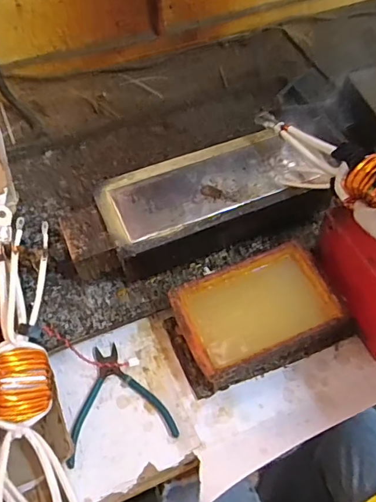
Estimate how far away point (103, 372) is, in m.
0.561
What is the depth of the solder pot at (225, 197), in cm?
70.7
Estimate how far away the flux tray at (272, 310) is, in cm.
61.1
